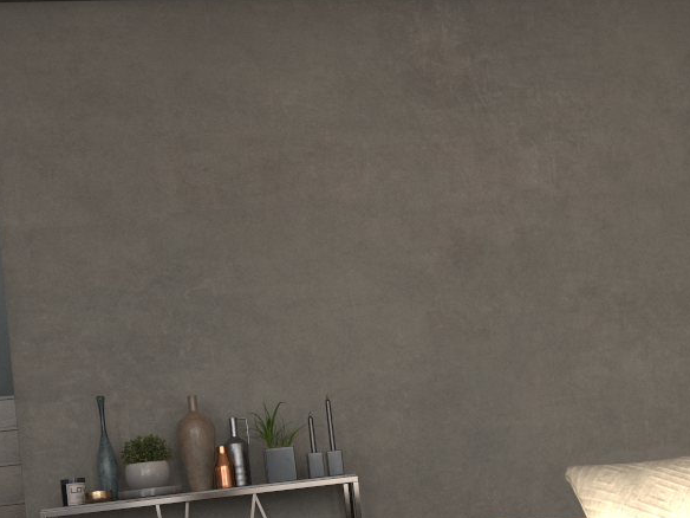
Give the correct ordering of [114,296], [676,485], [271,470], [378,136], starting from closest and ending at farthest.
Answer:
[676,485] → [271,470] → [114,296] → [378,136]

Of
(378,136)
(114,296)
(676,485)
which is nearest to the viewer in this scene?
(676,485)

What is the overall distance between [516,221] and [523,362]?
23.0 inches

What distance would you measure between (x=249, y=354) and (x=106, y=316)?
1.82 feet

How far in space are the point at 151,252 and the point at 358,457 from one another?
3.68 feet

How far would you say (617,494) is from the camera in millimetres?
1563

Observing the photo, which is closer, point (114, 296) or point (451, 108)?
point (114, 296)

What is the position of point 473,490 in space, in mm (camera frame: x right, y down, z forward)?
(511, 916, 4074)

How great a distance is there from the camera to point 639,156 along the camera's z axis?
4496 millimetres

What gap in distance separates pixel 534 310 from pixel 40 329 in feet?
6.36

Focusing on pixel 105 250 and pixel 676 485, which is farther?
pixel 105 250

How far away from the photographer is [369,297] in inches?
165

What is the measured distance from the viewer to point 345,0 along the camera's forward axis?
4.47m

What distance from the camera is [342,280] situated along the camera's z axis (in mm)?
4198

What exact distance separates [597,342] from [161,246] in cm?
180

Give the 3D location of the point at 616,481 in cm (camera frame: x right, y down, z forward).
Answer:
(42, 34, 158)

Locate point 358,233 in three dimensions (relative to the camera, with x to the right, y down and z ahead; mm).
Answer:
(56, -98, 4253)

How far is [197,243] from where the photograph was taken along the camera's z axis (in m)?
4.16

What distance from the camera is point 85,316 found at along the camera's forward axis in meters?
4.03

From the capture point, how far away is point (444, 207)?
433 centimetres

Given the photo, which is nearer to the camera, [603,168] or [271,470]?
[271,470]

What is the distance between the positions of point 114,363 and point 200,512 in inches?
25.7

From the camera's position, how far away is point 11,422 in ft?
17.1
